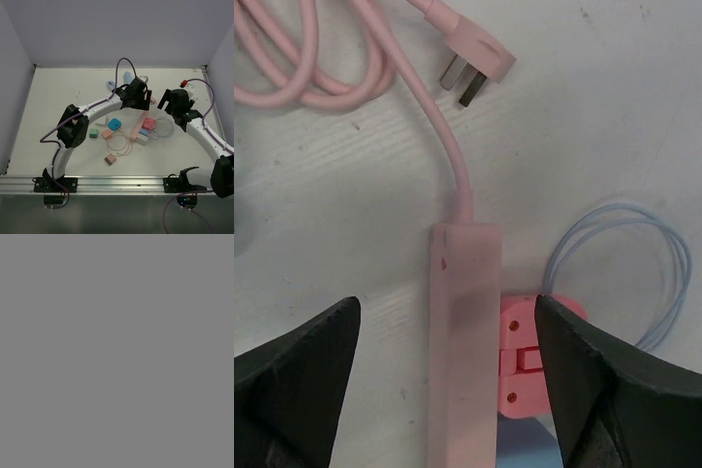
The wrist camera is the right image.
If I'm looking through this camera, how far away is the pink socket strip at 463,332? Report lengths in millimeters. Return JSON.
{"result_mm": 182}
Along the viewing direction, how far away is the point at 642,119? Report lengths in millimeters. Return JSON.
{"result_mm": 252}
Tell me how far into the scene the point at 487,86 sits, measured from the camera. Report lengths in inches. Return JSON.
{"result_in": 8.6}
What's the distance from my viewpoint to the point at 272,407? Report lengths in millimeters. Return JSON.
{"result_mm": 77}
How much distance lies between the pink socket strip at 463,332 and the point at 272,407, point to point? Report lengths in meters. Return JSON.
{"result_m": 0.112}
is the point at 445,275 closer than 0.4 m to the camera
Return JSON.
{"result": true}
